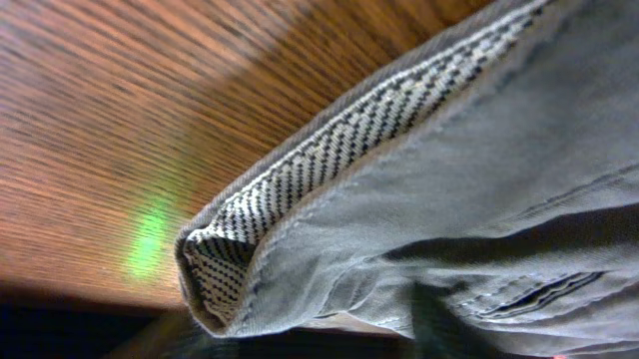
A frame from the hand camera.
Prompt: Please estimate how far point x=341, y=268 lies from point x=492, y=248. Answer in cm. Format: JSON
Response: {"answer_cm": 3.6}

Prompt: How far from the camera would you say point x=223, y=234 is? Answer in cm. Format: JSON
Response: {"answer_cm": 6.7}

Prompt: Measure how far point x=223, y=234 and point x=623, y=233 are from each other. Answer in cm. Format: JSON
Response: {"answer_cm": 8.8}

